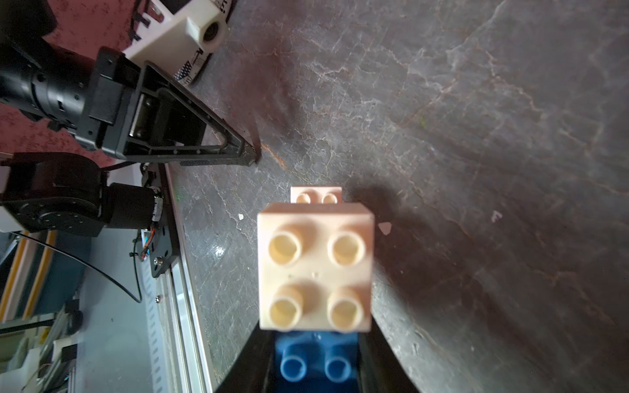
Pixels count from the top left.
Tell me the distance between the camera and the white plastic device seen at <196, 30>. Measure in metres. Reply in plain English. From the lens, the white plastic device seen at <196, 30> is about 0.180m away.
